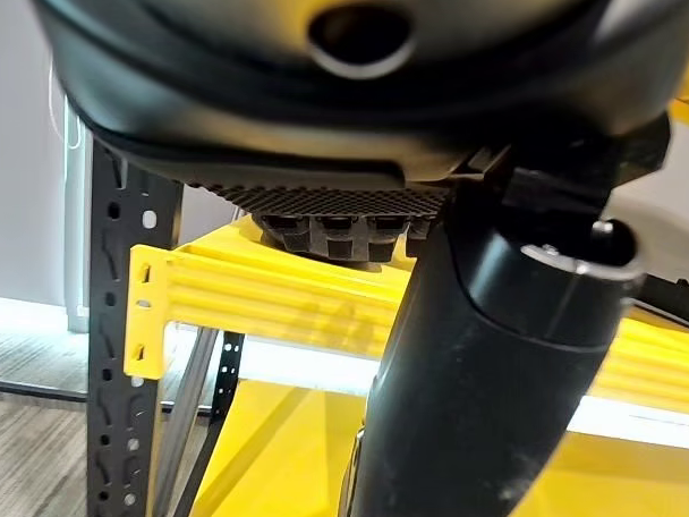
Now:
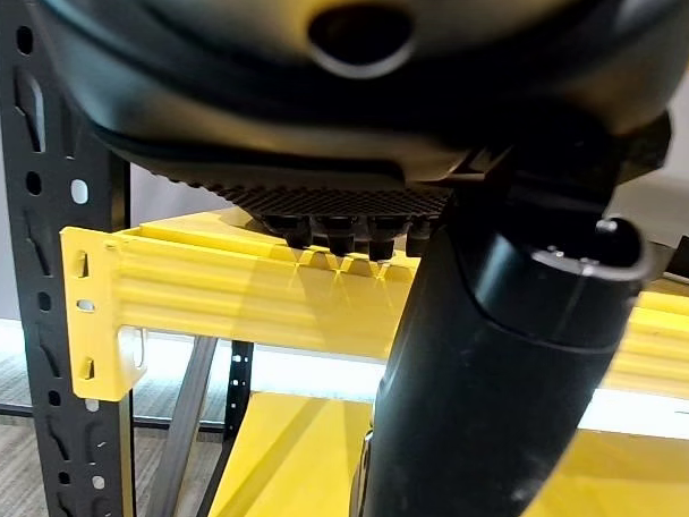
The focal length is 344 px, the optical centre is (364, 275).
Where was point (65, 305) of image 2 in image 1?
[127, 303]
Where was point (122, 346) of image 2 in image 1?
[166, 336]
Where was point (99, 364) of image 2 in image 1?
[148, 349]
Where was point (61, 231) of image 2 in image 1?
[132, 248]
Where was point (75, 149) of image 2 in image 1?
[149, 187]
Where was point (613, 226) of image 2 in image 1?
on the gripper
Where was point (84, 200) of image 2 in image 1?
[152, 225]
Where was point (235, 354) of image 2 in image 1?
[226, 343]
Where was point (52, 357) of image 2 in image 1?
[110, 342]
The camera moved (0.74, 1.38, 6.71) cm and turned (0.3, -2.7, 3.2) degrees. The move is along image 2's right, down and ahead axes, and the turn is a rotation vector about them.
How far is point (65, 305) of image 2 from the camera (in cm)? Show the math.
In image 1: (127, 303)
Lens distortion: small
With the camera's turn undone = (127, 303) rotated by (-0.3, 2.7, -3.2) degrees = (152, 316)
Parallax in x = 152 - 65 = 87 px
Pixels from centre = 152 - 364 = -212 px
Depth = (focal length · move right - pixels from centre · move ahead) / parallax = (344 · 0.74 - (-212) · 6.71) / 87 = (254.56 - (-1422.52)) / 87 = 1677.08 / 87 = 19.3 cm
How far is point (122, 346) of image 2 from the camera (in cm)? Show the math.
In image 1: (166, 336)
Lens distortion: small
With the camera's turn undone = (166, 336) rotated by (-0.3, 2.7, -3.2) degrees = (190, 347)
Parallax in x = 190 - 122 = 68 px
Pixels from centre = 190 - 364 = -174 px
Depth = (focal length · move right - pixels from centre · move ahead) / parallax = (344 · 0.74 - (-174) · 6.71) / 68 = (254.56 - (-1167.54)) / 68 = 1422.1 / 68 = 20.9 cm
